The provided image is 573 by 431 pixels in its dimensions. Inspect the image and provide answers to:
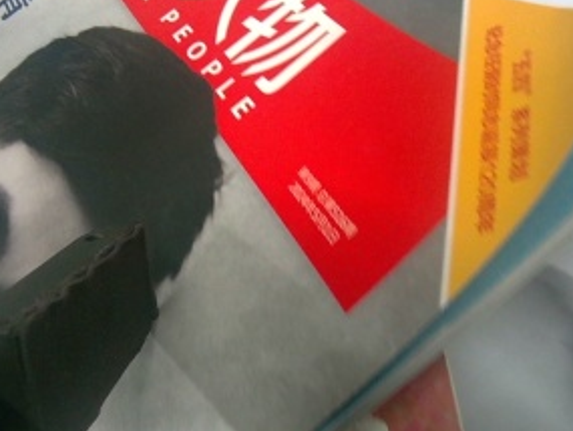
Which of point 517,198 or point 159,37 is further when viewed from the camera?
point 159,37

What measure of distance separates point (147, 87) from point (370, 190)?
81 millimetres

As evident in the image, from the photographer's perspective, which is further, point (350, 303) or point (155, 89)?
point (155, 89)

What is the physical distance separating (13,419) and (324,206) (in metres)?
0.074

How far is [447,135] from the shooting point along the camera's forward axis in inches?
4.30

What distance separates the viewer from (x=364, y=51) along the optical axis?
12.6cm

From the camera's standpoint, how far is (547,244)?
101mm

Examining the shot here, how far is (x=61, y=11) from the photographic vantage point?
0.170 meters

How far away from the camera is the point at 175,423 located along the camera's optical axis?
104 mm

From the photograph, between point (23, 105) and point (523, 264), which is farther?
point (23, 105)

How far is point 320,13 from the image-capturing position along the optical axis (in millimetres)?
136

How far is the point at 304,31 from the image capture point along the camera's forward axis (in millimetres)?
135

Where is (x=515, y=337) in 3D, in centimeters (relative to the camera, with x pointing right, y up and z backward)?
(5.5, -2.9, -10.0)

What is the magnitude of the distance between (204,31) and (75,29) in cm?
5.3

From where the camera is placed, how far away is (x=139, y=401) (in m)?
0.099

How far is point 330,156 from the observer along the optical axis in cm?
11.6

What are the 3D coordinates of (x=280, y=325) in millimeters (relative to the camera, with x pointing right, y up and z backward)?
(-1, -26, -104)

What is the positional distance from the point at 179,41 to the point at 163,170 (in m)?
0.050

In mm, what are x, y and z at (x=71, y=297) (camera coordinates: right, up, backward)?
(-31, -12, -67)

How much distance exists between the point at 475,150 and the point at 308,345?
63 millimetres
